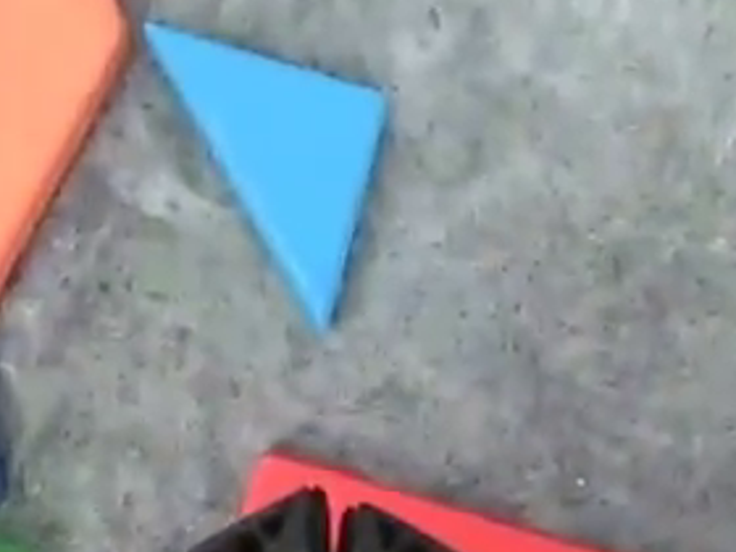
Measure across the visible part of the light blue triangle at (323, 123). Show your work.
True span ≈ 2.4 cm
Edges: (229, 180), (376, 92)
Span in pixels = sqrt((376 - 229)^2 + (180 - 92)^2) = 171 px
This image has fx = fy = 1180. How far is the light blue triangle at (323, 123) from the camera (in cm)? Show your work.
Depth = focal length * true span / span in pixels = 1180 * 2.4 / 171 = 16.6 cm
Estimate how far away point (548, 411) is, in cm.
17.5
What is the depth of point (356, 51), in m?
0.171
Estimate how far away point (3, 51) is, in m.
0.158
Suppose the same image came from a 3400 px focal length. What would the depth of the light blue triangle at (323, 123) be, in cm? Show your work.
Depth = focal length * true span / span in pixels = 3400 * 2.4 / 171 = 47.7 cm
